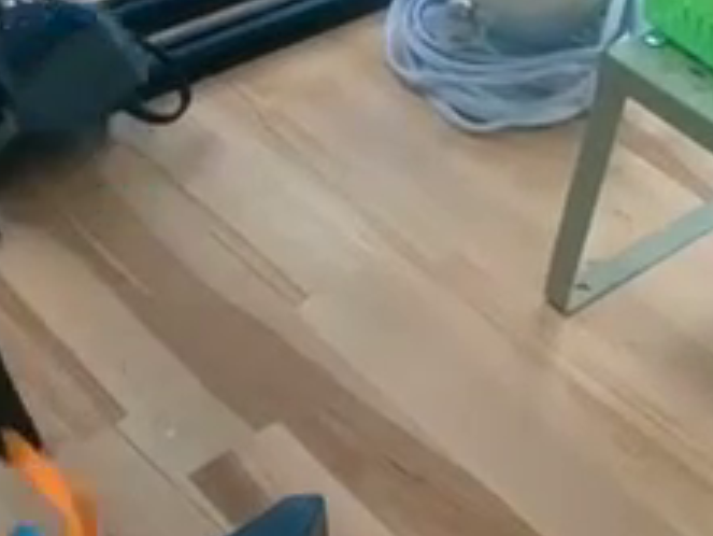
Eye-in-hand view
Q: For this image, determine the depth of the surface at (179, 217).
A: 0.528 meters
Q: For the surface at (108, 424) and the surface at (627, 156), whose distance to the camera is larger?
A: the surface at (627, 156)
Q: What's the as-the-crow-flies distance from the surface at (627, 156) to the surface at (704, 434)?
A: 0.196 meters
